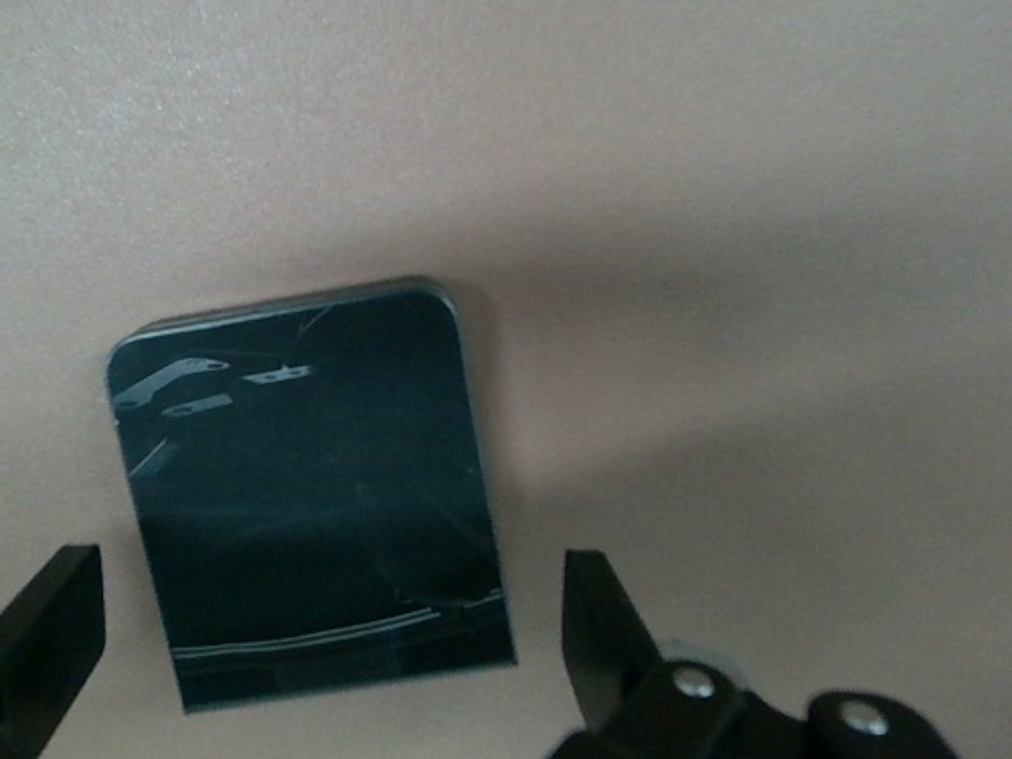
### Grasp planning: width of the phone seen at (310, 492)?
7.2 centimeters

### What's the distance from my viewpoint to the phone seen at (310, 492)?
16.0 centimeters

